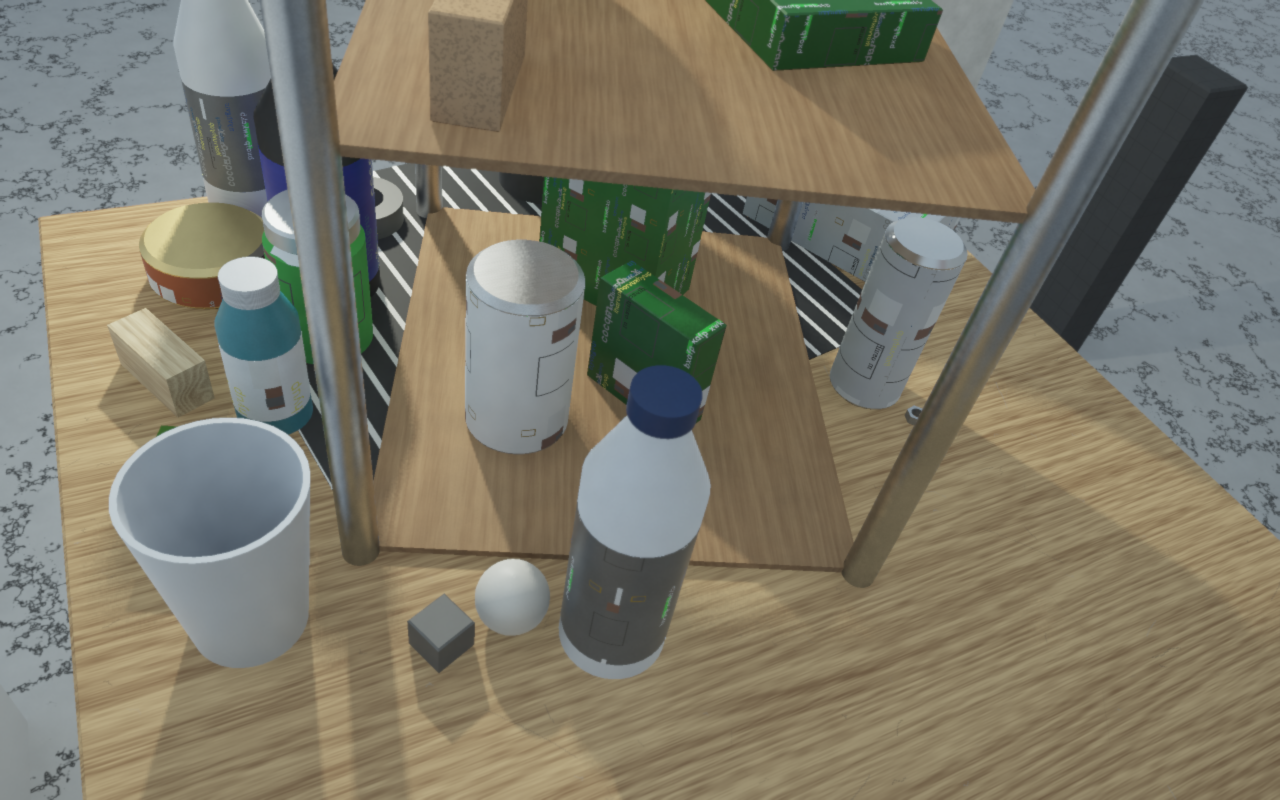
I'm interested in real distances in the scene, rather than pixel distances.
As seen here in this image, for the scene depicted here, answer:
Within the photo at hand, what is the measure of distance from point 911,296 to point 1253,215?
2.344 m

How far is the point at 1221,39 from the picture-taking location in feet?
10.782

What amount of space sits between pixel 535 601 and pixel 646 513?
4.58 inches

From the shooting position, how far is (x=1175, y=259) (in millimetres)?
2202

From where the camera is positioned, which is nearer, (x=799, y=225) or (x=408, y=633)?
(x=408, y=633)

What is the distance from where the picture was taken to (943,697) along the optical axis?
0.512 meters

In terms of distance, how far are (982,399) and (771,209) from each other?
0.786 ft

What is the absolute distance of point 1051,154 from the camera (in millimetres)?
2489

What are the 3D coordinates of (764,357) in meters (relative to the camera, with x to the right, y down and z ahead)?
(0.091, -0.031, 0.680)

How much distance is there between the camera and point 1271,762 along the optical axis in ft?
1.683

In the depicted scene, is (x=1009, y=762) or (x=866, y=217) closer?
(x=1009, y=762)

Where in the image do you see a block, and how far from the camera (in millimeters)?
(161, 362), 559 millimeters

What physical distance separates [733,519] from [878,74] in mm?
267

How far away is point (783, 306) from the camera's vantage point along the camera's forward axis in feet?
2.382

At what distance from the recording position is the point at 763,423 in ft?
2.075

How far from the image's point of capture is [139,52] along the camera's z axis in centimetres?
219.6

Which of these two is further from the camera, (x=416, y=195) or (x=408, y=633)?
(x=416, y=195)

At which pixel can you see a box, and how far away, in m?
(649,332), 0.573 m

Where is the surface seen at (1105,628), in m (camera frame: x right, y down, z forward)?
(0.281, 0.138, 0.561)
